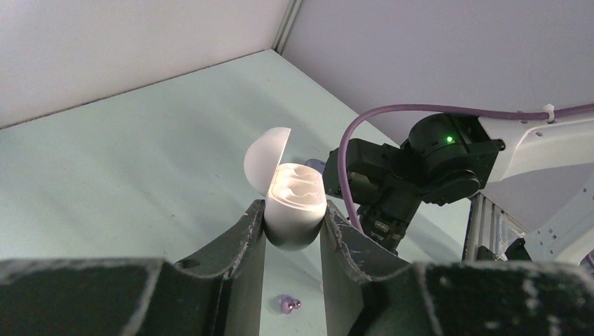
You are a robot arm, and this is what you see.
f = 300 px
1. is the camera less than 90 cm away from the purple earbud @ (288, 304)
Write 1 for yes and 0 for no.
1
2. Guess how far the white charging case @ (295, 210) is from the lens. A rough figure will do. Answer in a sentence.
The white charging case @ (295, 210) is at a depth of 11 cm.
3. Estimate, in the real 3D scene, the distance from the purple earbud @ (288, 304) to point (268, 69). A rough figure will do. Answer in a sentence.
Measured point to point, the purple earbud @ (288, 304) and point (268, 69) are 60 cm apart.
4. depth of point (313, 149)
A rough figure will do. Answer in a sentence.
In this image, the depth of point (313, 149) is roughly 67 cm.
